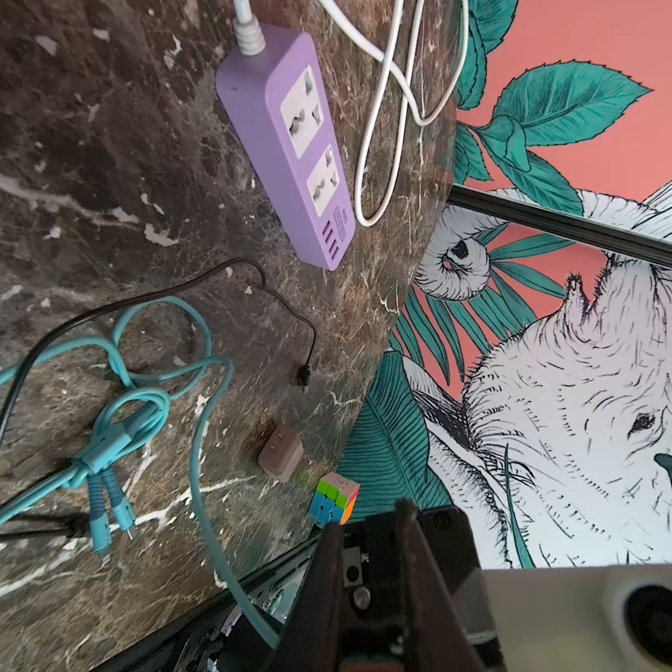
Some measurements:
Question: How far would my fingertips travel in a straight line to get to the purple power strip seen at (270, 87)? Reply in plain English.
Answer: roughly 19 cm

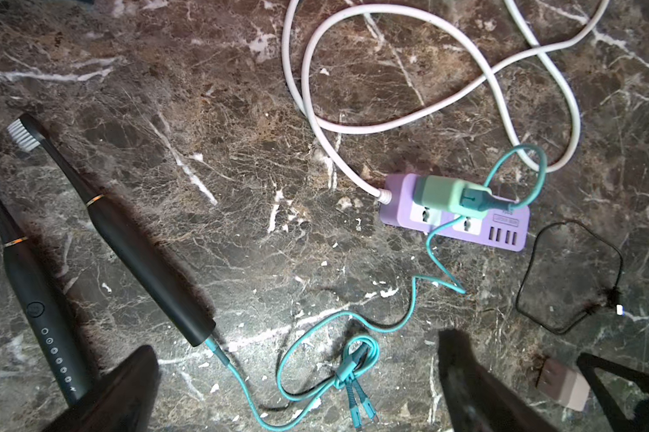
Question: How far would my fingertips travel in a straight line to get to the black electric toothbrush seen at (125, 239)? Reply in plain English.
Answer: roughly 18 cm

